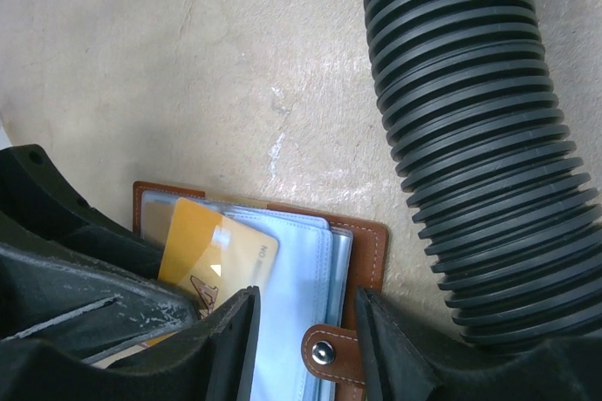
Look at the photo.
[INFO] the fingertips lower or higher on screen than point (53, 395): higher
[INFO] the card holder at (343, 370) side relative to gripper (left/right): right
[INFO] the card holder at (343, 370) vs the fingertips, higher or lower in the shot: lower
